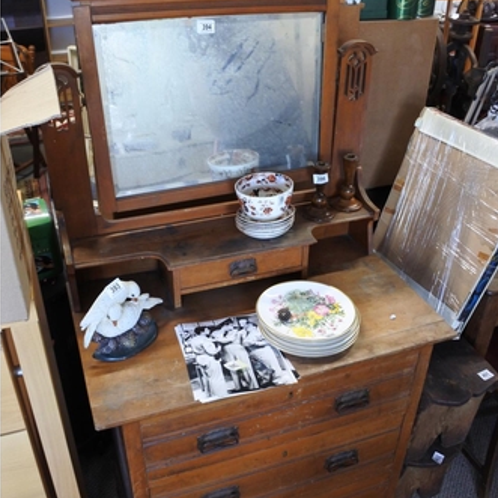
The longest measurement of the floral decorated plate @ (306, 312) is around 0.22 m.
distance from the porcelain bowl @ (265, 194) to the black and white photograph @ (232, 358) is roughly 0.40 m
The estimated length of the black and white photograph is 0.26 m.
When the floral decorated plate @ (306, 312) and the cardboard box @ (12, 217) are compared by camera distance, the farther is the floral decorated plate.
